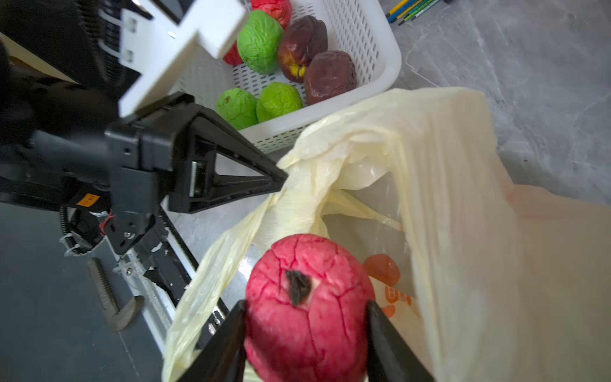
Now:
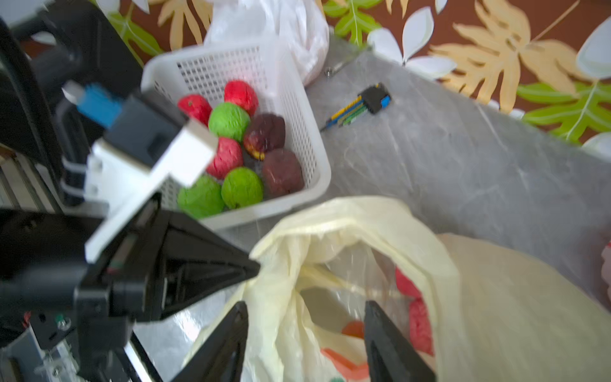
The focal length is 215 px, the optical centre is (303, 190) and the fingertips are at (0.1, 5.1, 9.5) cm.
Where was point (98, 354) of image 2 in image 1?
[130, 212]
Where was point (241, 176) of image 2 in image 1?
[277, 90]
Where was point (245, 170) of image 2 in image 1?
[281, 87]
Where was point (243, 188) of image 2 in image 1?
[280, 104]
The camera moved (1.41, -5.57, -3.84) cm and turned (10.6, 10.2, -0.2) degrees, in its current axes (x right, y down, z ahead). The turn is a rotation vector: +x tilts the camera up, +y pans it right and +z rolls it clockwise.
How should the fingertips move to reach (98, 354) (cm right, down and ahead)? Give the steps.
Same point in image 1: (130, 212)
Lens distortion: small, but non-square pixels can throw off triangulation
Depth ≈ 11.7 cm
Right of the camera ≈ -11.3 cm
Down from the camera ≈ 8.3 cm
Offset = (right, down, depth) − fingertips = (-11.3, 8.3, 11.7) − (0.1, 5.1, 9.5) = (-11.4, 3.2, 2.2) cm
Is that point where the fingertips would close? no
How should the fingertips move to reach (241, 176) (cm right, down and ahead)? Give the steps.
Same point in image 1: (277, 90)
Lens distortion: small, but non-square pixels can throw off triangulation
Depth ≈ 32.3 cm
Right of the camera = (x − centre x) × depth / focal length = (241 − 303) × 32.3 / 215 = -9.3 cm
Down from the camera = (y − centre y) × depth / focal length = (176 − 190) × 32.3 / 215 = -2.1 cm
Offset = (right, down, depth) − fingertips = (-9.3, -2.1, 32.3) − (0.1, 5.1, 9.5) = (-9.4, -7.2, 22.8) cm
Is that point where the fingertips would close? no
